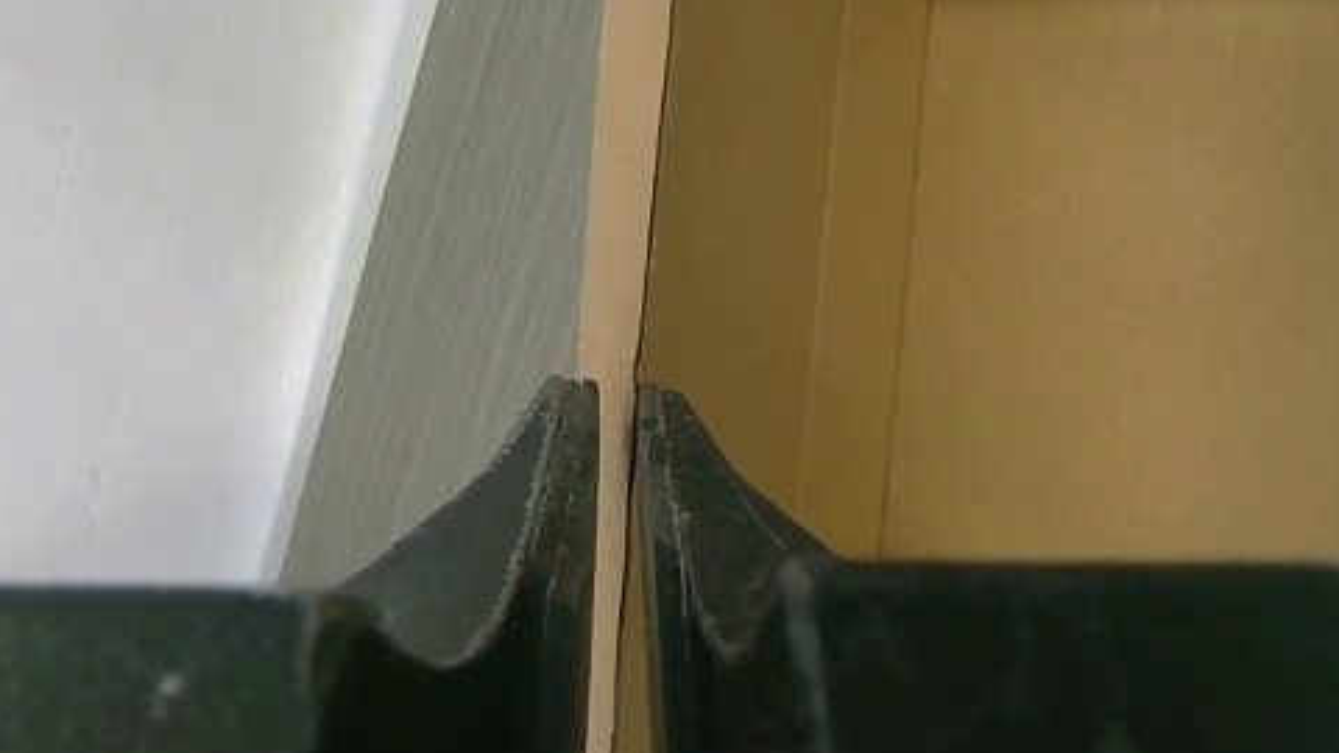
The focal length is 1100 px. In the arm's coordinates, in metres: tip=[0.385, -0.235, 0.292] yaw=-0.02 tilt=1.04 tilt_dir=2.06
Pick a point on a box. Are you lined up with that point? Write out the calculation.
Box: at (1055, 230)
Where the gripper would land, going straight down: (1141, 305)
Error right in the picture ≈ -0.027 m
Error up in the picture ≈ 0.025 m
Picture right, in the arm's axes = (cos(yaw), sin(yaw)) = (cos(-0.02), sin(-0.02)) = (1.000, -0.020)
Picture up, in the arm's axes = (-sin(yaw), cos(yaw)) = (0.020, 1.000)
Move = error right × picture right + error up × picture up = -0.027 × (1.000, -0.020) + 0.025 × (0.020, 1.000) = (-0.026, 0.026) m
New position = tip + move = (0.385, -0.235) + (-0.026, 0.026) = (0.359, -0.209) m
Distance to move = √((-0.026)² + 0.026²) = 0.037 m
Lined up (within 0.02 m)? 0.037 ≥ 0.02, so no
